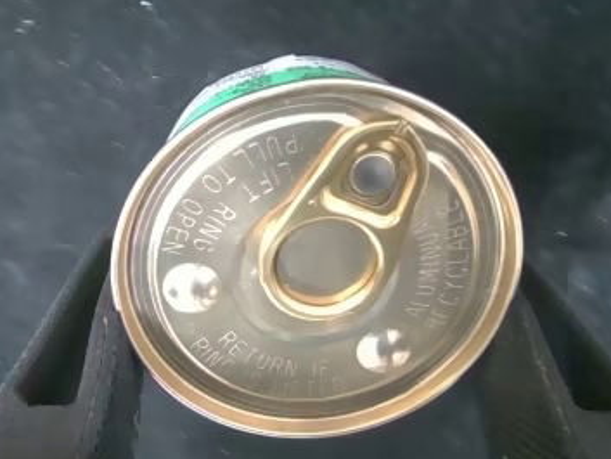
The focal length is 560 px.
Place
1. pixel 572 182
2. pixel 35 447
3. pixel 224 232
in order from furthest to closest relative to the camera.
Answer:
pixel 572 182, pixel 224 232, pixel 35 447

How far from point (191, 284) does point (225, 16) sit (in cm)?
4.9

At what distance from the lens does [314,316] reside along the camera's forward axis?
100 millimetres

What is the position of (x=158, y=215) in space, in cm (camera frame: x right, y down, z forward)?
(-2.4, -0.2, 9.1)

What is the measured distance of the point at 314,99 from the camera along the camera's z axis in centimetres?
8.8

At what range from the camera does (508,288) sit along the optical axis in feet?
0.34

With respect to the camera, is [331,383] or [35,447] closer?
[35,447]

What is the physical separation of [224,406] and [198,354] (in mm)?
12

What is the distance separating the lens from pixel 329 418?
0.350 feet

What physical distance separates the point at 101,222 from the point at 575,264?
106 mm

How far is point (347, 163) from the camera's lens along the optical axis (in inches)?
3.60

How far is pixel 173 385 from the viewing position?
0.329 feet

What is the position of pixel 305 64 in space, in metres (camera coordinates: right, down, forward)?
(0.000, -0.028, 0.100)

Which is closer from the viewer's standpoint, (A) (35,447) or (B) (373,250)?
(A) (35,447)

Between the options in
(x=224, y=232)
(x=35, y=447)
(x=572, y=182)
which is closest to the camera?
(x=35, y=447)

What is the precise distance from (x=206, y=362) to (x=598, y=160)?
0.295 ft

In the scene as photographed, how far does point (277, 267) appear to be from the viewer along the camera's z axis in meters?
0.10

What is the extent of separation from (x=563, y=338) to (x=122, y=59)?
3.70 inches

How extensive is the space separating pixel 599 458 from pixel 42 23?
0.373ft

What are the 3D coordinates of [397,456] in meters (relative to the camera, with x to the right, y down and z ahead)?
(0.025, 0.063, 0.156)

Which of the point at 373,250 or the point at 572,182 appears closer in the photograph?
the point at 373,250

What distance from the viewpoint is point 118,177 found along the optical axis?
11.3 cm

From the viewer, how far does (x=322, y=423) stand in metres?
0.11
